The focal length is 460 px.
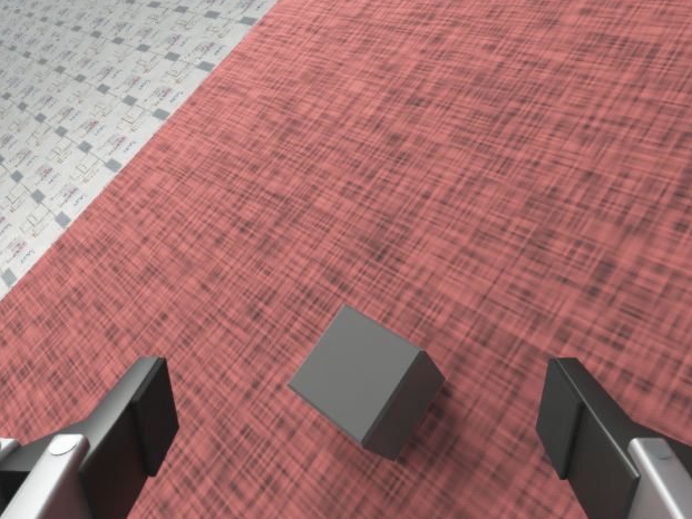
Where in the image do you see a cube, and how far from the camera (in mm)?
[368, 382], 166 mm

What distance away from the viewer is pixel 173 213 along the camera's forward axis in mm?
319

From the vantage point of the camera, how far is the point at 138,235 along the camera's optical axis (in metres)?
0.32

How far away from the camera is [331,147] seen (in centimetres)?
29.2

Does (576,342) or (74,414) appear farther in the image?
(74,414)

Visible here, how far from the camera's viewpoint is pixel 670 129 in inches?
8.36

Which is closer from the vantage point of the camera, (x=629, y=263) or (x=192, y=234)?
(x=629, y=263)

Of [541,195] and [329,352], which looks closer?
[329,352]

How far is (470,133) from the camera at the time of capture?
255mm

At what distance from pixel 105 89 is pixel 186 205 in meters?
2.11

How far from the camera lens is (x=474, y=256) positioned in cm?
21.8

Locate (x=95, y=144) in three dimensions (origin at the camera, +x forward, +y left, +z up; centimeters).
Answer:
(184.6, 99.9, 46.0)

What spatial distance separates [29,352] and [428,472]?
0.27 metres

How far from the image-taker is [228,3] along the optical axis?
2011 millimetres

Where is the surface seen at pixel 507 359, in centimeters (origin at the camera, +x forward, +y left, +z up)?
(19.0, -6.6, -4.1)

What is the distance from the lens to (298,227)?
269 millimetres

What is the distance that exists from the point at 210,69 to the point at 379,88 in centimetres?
170.9

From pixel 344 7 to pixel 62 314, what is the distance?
30.7 cm
